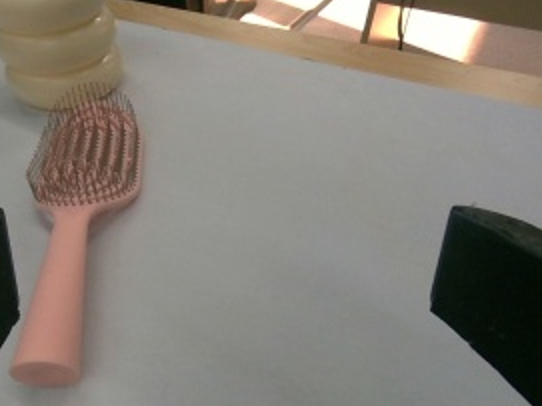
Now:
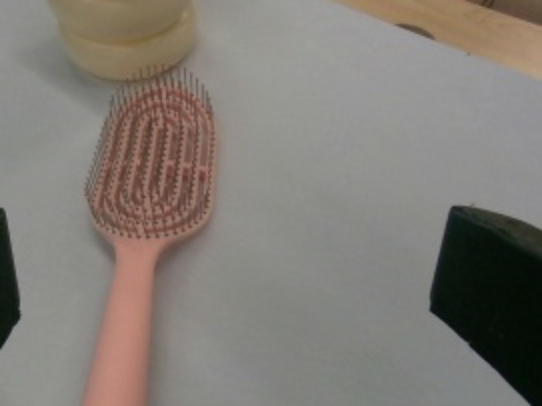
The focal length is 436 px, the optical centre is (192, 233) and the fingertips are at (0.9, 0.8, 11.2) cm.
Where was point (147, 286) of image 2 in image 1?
[81, 239]
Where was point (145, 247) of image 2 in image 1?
[79, 210]
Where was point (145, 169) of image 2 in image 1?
[78, 161]
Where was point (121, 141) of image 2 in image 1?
[58, 145]
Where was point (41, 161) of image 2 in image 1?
out of view
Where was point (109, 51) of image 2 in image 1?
[47, 84]
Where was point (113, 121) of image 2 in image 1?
[50, 131]
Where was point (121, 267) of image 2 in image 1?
[57, 227]
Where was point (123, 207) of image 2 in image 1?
[60, 188]
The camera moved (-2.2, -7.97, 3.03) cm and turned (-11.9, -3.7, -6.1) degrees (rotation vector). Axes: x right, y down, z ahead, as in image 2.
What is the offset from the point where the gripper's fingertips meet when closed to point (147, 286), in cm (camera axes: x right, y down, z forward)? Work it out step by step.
Same point in image 1: (81, 239)
Lens distortion: small
With the camera's turn undone = (81, 239) rotated by (11.9, 3.7, 6.1) degrees = (113, 138)
Parallax in y = 138 - 286 = -148 px
Pixels from centre = 138 - 233 = -95 px
Depth = (focal length * move down - pixels from centre * move ahead) / parallax = (436 * (-7.97) - (-95) * 3.03) / (-148) = (-3474.92 - (-287.85)) / (-148) = -3187.07 / (-148) = 21.5 cm
Right of the camera = (x - centre x) * depth / focal length = (147 - 192) * 21.5 / 436 = -2.2 cm
Down from the camera = (y - centre y) * depth / focal length = (286 - 233) * 21.5 / 436 = 2.6 cm
From the fingertips = (right, down, depth) - fingertips = (-2.2, 2.6, 21.5) - (0.9, 0.8, 11.2) = (-3.1, 1.8, 10.3) cm
Would the fingertips close on that exact spot? no
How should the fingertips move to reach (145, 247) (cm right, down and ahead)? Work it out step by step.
Same point in image 1: (79, 210)
Lens distortion: small
With the camera's turn undone = (79, 210) rotated by (11.9, 3.7, 6.1) degrees = (113, 107)
Parallax in y = 107 - 247 = -140 px
Pixels from centre = 107 - 233 = -126 px
Depth = (focal length * move down - pixels from centre * move ahead) / parallax = (436 * (-7.97) - (-126) * 3.03) / (-140) = (-3474.92 - (-381.78)) / (-140) = -3093.14 / (-140) = 22.1 cm
Right of the camera = (x - centre x) * depth / focal length = (145 - 192) * 22.1 / 436 = -2.4 cm
Down from the camera = (y - centre y) * depth / focal length = (247 - 233) * 22.1 / 436 = 0.7 cm
From the fingertips = (right, down, depth) - fingertips = (-2.4, 0.7, 22.1) - (0.9, 0.8, 11.2) = (-3.3, -0.1, 10.9) cm
Would the fingertips close on that exact spot? no
